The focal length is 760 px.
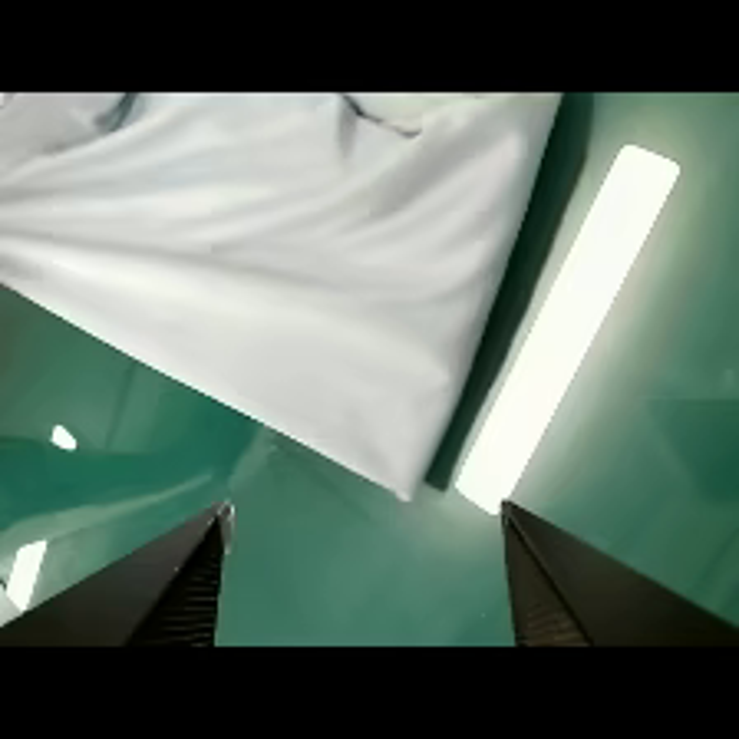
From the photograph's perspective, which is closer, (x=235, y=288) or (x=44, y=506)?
(x=235, y=288)

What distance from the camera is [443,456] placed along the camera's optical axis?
0.272m

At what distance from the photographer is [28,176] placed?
0.392 metres

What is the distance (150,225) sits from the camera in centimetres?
34.1

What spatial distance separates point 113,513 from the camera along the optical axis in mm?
393

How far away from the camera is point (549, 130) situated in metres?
0.233

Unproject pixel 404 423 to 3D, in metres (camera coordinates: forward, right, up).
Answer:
(0.275, 0.030, -0.005)

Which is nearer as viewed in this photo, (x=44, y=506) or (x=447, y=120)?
(x=447, y=120)

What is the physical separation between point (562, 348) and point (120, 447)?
0.232 metres

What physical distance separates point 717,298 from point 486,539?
10.7 centimetres

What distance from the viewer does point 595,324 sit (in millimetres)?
234

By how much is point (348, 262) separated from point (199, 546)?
0.161 meters

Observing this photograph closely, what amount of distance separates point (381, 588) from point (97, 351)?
0.634 ft

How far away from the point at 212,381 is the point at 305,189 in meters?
0.092

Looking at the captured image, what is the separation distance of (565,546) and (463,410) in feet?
0.429

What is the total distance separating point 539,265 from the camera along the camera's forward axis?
0.798 feet

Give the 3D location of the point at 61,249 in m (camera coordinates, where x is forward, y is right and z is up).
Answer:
(0.380, -0.130, 0.081)

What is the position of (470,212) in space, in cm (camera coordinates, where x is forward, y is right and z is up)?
(25.2, 5.0, 6.6)

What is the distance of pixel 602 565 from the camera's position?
0.422 ft

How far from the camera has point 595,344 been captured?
0.770ft
